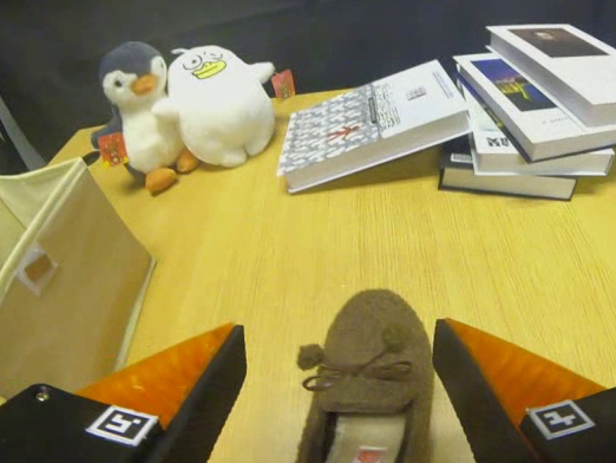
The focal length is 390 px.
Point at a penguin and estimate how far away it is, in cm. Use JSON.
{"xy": [131, 71], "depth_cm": 46.7}
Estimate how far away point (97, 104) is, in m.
0.862
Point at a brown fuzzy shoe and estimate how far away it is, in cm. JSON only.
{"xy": [388, 380], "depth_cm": 21.0}
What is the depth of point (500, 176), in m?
0.417
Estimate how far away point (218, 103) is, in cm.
51.1
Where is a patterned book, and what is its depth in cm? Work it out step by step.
Pixel: (399, 115)
Edges: (280, 156), (459, 93)
Apparent span = sqrt((459 - 280)^2 + (156 - 93)^2) = 190 px
True span: about 24.6 cm
Depth = focal length * true span / apparent span = 390 * 24.6 / 190 = 50.5 cm
